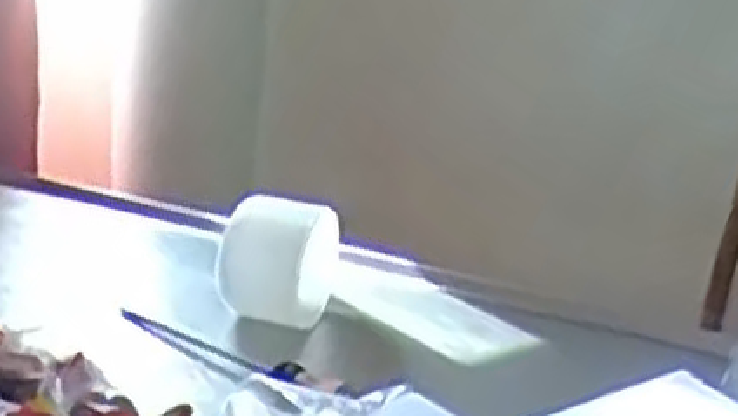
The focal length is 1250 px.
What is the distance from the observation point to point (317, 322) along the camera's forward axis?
115.0 centimetres

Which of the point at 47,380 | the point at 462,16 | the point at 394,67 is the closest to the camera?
the point at 47,380

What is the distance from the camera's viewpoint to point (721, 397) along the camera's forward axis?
1.080 metres

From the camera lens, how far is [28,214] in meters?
1.250

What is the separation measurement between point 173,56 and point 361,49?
0.232m

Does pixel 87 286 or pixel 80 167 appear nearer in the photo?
pixel 87 286

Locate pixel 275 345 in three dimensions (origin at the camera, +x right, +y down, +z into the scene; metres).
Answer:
(-0.084, 0.125, 1.124)

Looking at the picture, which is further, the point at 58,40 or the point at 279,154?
the point at 279,154

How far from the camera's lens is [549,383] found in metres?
1.123

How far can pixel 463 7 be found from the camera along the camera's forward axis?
50.16 inches

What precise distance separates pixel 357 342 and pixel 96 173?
1.825 ft

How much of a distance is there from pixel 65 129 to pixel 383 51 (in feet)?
1.392

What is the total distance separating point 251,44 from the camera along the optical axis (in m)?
1.483

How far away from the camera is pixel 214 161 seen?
1.682m

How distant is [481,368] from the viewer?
1.128 m

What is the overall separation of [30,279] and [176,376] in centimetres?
21.8

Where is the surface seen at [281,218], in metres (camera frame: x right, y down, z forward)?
(-0.078, 0.009, 1.102)

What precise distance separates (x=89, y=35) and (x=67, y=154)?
0.596 ft

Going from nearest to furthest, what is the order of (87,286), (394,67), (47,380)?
1. (47,380)
2. (87,286)
3. (394,67)

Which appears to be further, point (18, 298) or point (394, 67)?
point (394, 67)

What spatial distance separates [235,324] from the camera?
111.9 centimetres

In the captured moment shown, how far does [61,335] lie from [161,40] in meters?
0.436

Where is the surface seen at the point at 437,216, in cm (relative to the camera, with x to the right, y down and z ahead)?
(8.9, 1.1, 163.0)
